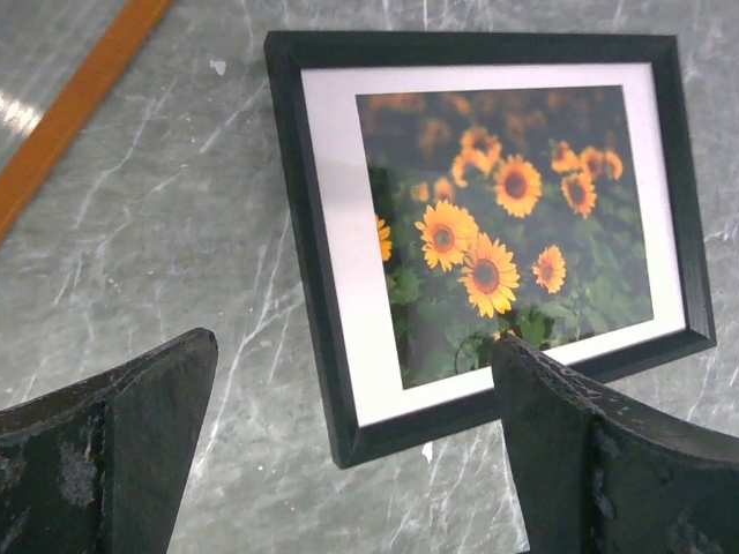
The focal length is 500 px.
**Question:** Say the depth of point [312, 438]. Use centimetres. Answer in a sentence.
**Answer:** In this image, the depth of point [312, 438] is roughly 41.0 centimetres.

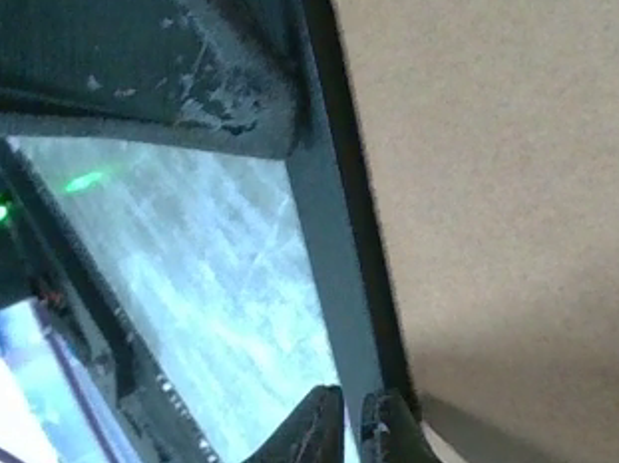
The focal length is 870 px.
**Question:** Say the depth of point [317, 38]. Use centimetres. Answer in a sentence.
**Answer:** In this image, the depth of point [317, 38] is roughly 12.6 centimetres.

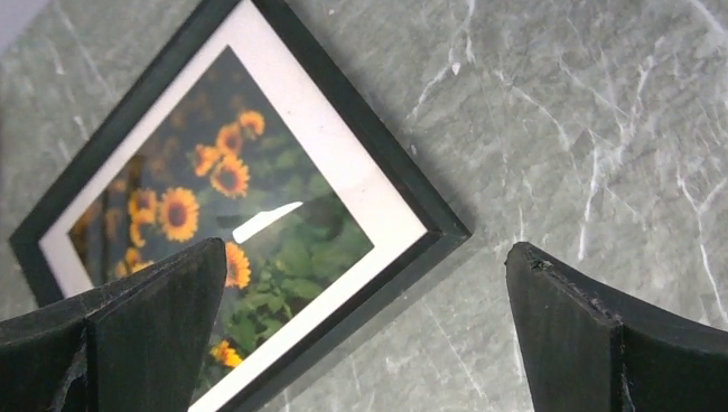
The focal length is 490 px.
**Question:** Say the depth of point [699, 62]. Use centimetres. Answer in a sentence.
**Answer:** In this image, the depth of point [699, 62] is roughly 32.2 centimetres.

